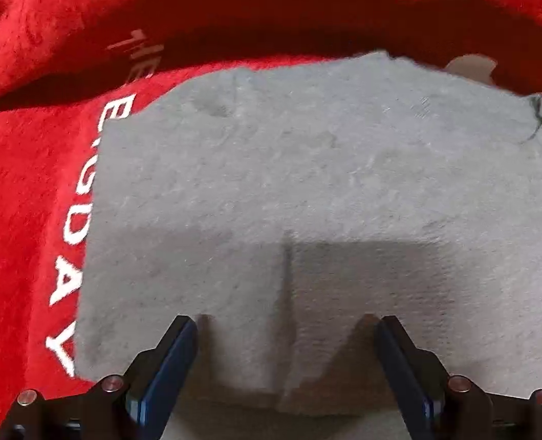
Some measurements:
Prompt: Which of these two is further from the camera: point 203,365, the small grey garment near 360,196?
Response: The small grey garment near 360,196.

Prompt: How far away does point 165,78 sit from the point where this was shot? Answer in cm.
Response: Roughly 20.3 cm.

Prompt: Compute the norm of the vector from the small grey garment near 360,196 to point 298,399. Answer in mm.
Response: Roughly 96 mm.

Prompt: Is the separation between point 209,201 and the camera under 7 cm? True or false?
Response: False.

